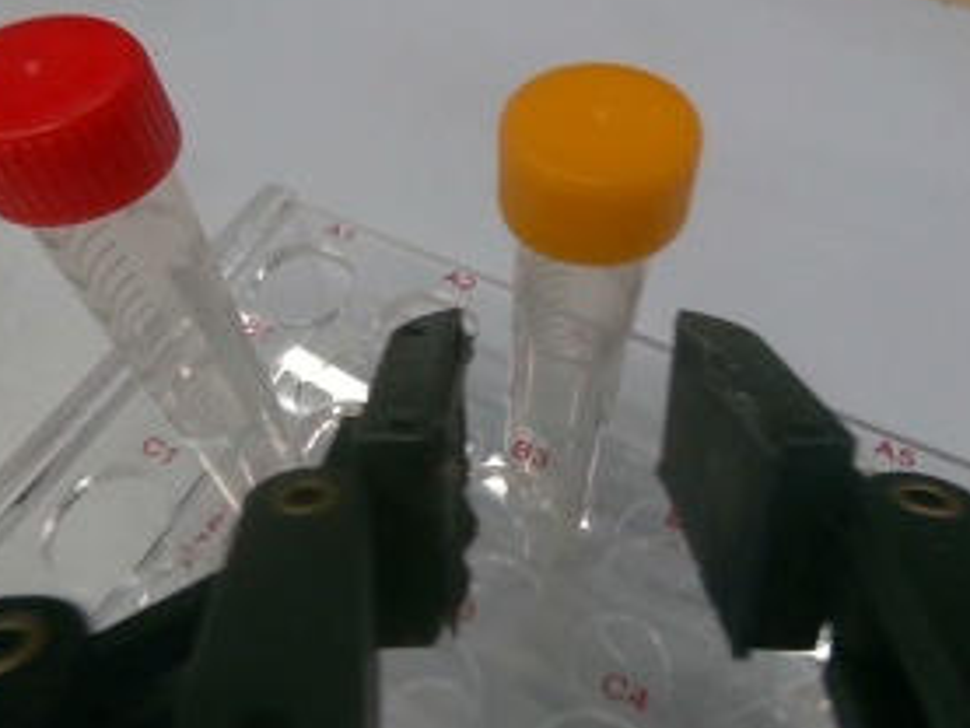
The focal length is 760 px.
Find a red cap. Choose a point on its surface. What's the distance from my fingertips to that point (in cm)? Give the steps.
Where the fingertips would meet: pixel (552, 379), depth ≈ 11.2 cm
Red cap: pixel (54, 117), depth ≈ 6.8 cm
Forward = object depth - fingertip depth = 6.8 - 11.2 = -4.4 cm
Right of the fingertips ≈ -4.8 cm
Down from the fingertips ≈ -2.6 cm
Distance = √(forward² + right² + down²) = √((-4.4)² + (-4.8)² + (-2.6)²) = 7.0 cm
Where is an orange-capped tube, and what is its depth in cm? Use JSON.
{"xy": [600, 124], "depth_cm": 7.6}
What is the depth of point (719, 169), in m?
0.246
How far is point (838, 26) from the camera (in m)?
0.290
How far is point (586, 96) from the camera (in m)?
0.078
